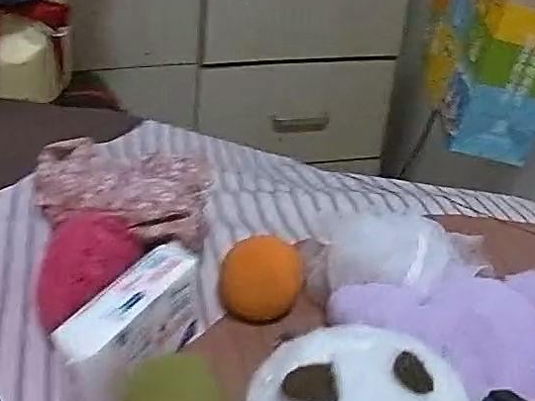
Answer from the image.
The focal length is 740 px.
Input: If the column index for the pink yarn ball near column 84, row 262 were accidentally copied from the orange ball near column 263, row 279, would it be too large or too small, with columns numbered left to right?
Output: Too large
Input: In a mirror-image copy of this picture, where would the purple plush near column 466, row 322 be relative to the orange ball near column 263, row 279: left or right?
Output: Left
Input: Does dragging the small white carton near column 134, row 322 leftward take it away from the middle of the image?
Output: Yes
